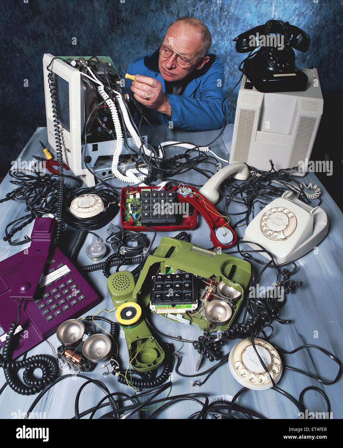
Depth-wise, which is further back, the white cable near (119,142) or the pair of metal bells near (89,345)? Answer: The white cable is deeper.
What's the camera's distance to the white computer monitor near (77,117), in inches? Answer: 37.2 inches from the camera.
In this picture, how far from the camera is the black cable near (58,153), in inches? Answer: Its depth is about 41.4 inches.
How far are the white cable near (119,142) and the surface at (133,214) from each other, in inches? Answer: Roughly 7.8 inches.
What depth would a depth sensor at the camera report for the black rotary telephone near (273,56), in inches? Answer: Somewhere near 40.7 inches.
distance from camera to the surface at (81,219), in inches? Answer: I'd say 37.9 inches.
